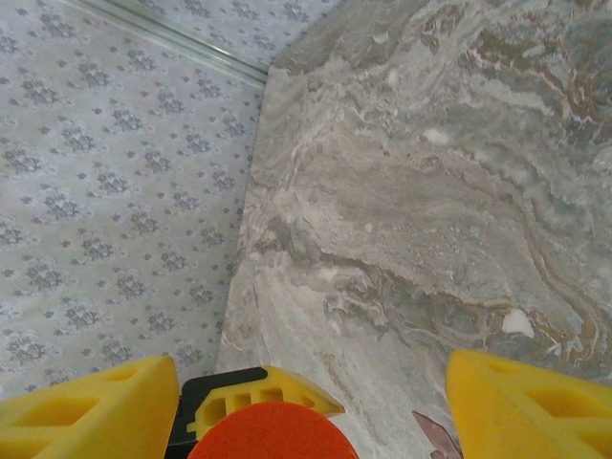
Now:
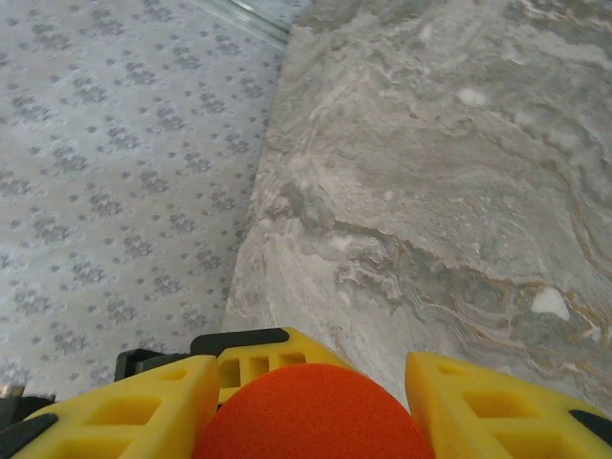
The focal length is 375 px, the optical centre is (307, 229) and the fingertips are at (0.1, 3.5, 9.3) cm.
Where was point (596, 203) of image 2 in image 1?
[547, 231]
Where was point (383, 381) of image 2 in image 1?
[376, 405]
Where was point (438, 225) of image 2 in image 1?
[415, 254]
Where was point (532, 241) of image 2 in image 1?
[497, 267]
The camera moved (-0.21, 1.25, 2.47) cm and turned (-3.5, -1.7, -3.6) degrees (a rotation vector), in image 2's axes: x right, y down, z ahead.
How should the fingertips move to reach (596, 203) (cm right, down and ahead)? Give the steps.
Match in image 1: (547, 231)
Lens distortion: small
Without the rotation = (547, 231) rotated by (3.5, 1.7, 3.6) degrees = (563, 224)
Shift in x = 563 - 596 = -33 px
Pixels from centre = 563 - 307 = 256 px
Depth = (focal length * move right - pixels from centre * move ahead) / shift = (375 * (-0.21) - 256 * 2.47) / (-33) = (-78.75 - 632.32) / (-33) = -711.07 / (-33) = 21.5 cm
Right of the camera ~ 16.8 cm
Down from the camera ~ -1.6 cm
Offset = (right, down, depth) - fingertips = (16.8, -1.6, 21.5) - (0.1, 3.5, 9.3) = (16.7, -5.1, 12.2) cm
Between the fingers? no
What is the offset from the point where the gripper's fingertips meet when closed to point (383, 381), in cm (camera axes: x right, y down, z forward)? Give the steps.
Match in image 1: (376, 405)
Lens distortion: small
Without the rotation = (376, 405) rotated by (3.5, 1.7, 3.6) degrees = (375, 383)
Shift in x = 375 - 383 = -8 px, too small to triangulate
Depth ~ 32.6 cm
Right of the camera = (x - centre x) * depth / focal length = (383 - 307) * 32.6 / 375 = 6.6 cm
Down from the camera = (y - centre y) * depth / focal length = (381 - 229) * 32.6 / 375 = 13.2 cm
Offset = (right, down, depth) - fingertips = (6.6, 13.2, 32.6) - (0.1, 3.5, 9.3) = (6.5, 9.7, 23.3) cm
Between the fingers? no
